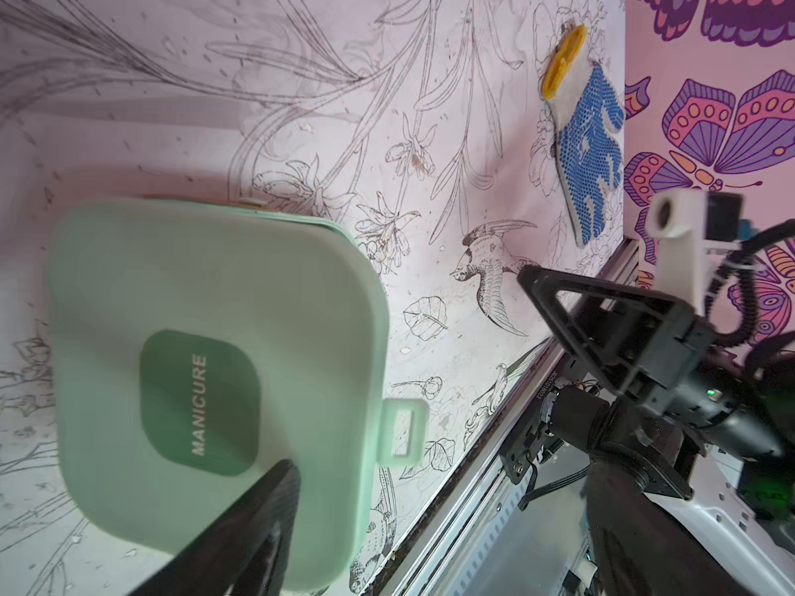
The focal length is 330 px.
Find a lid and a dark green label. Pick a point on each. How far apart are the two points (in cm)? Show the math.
Lid: at (220, 311), depth ~ 9.8 cm
Dark green label: at (198, 373), depth ~ 10.1 cm
Difference in the image plane ~ 2.0 cm
Depth difference = 10.1 - 9.8 = 0.3 cm
Straight-line distance = sqrt(difference in the image plane**2 + depth difference**2) = sqrt(2.0**2 + 0.3**2) = 2.0 cm
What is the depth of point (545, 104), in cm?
30.1
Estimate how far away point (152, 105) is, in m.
0.127
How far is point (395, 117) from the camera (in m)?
0.200
